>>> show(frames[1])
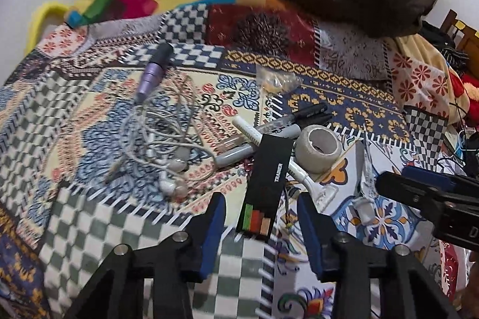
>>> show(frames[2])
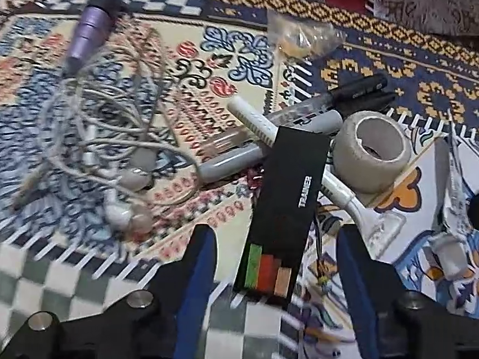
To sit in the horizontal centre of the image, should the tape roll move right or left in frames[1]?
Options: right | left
left

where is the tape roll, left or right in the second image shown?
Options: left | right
right

